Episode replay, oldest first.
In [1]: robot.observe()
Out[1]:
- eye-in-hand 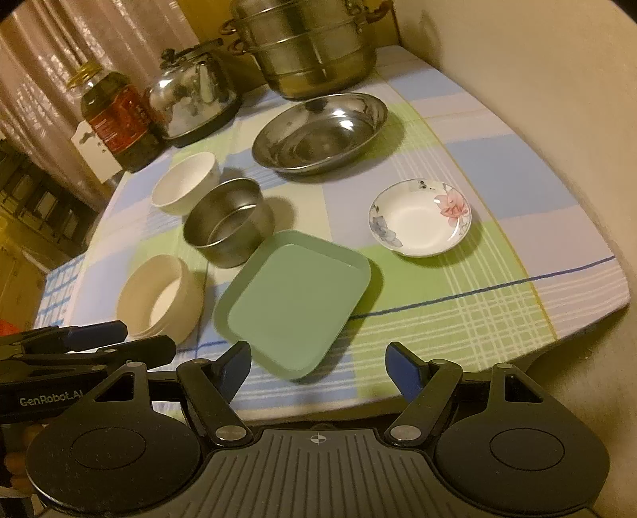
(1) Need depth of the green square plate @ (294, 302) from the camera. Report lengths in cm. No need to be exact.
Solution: 29 centimeters
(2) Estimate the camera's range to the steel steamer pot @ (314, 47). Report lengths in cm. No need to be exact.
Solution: 43 centimeters
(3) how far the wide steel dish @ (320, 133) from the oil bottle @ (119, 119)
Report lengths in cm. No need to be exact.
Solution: 53 centimeters
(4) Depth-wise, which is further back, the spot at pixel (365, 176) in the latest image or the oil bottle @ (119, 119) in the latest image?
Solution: the oil bottle @ (119, 119) in the latest image
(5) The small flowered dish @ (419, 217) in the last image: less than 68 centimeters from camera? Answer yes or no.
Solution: yes
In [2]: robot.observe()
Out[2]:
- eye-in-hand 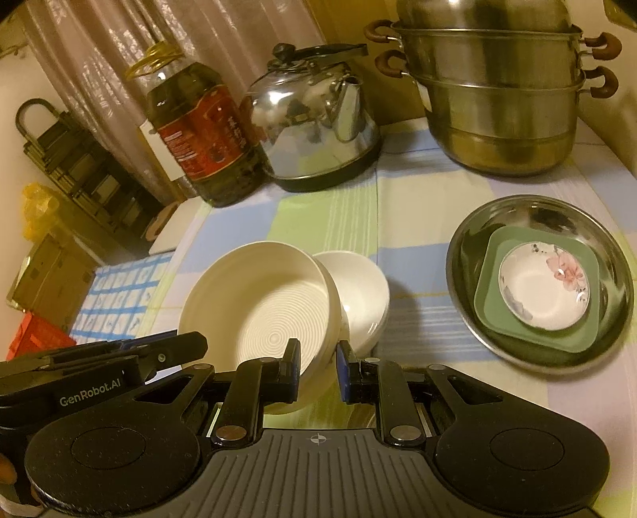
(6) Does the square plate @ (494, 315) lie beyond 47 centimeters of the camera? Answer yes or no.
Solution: no
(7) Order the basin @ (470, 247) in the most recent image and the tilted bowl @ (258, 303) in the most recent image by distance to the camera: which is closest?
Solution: the tilted bowl
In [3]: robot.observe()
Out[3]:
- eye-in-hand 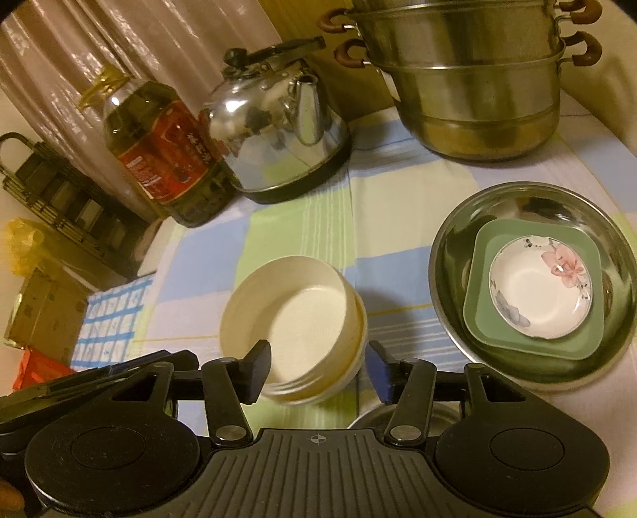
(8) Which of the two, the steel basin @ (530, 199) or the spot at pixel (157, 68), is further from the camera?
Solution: the spot at pixel (157, 68)
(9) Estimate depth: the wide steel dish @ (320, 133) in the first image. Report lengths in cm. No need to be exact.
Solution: 44 centimeters
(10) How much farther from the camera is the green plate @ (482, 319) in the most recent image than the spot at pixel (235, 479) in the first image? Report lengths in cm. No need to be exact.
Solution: 19 centimeters
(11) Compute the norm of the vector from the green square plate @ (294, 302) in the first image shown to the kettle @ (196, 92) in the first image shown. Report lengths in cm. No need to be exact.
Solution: 56 centimeters
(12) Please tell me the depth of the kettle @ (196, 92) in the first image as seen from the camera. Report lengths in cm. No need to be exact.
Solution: 54 centimeters
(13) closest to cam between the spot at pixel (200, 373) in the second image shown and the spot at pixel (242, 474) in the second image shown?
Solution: the spot at pixel (242, 474) in the second image shown
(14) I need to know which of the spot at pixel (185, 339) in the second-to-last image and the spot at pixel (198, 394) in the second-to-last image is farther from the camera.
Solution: the spot at pixel (185, 339) in the second-to-last image
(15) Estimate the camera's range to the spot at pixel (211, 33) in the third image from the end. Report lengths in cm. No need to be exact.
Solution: 54 centimeters
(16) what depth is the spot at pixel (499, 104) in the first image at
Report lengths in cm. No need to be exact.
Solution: 34 centimeters
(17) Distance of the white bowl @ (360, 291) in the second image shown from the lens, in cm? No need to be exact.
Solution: 29 centimeters
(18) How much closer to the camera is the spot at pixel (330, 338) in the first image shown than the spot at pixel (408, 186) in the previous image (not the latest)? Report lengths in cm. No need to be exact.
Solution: 16 centimeters
